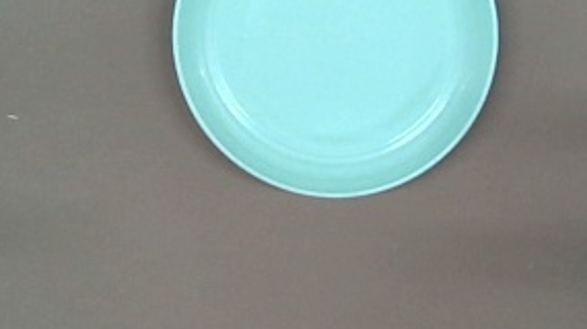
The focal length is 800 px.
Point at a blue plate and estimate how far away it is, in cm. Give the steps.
Location: (338, 35)
Endpoints: (174, 35), (497, 35)
Size in the image = 497 - 174 = 323 px
Real size ≈ 19.8 cm
Depth = focal length × real size / size in the image = 800 × 19.8 / 323 = 49.0 cm
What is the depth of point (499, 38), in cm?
50.9
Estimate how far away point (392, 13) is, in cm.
50.1
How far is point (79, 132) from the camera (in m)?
0.530
